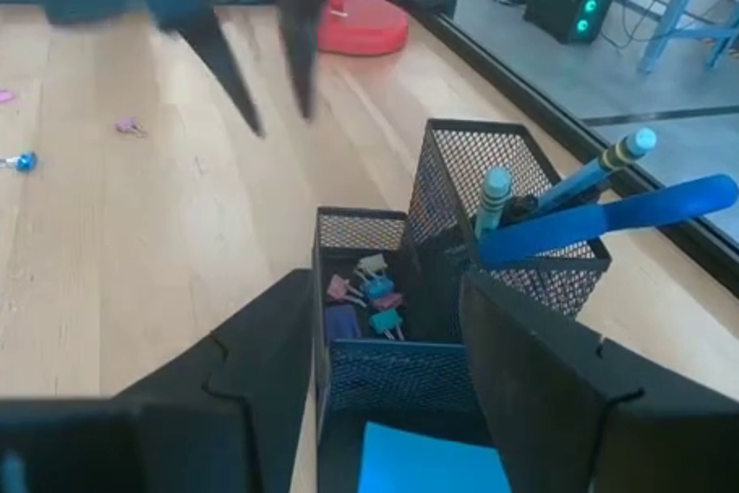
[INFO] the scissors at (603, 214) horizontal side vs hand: right
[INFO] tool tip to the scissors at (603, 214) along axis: 7 cm
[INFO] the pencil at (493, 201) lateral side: right
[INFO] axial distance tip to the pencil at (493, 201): 10 cm
